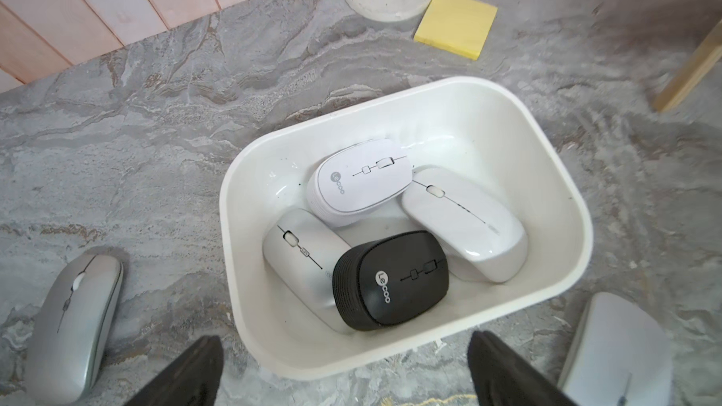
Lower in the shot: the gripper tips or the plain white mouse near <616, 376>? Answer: the plain white mouse near <616, 376>
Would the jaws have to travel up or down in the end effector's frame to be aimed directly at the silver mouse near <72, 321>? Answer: down
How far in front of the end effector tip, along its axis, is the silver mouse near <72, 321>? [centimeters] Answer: 8
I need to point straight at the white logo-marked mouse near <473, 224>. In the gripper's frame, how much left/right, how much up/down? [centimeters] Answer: 10 to the right, 3 down
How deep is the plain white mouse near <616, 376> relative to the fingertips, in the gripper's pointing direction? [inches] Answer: 2
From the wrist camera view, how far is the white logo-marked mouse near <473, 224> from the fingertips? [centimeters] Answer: 16
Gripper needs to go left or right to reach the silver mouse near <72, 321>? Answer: left
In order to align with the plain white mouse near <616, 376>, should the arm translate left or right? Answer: right
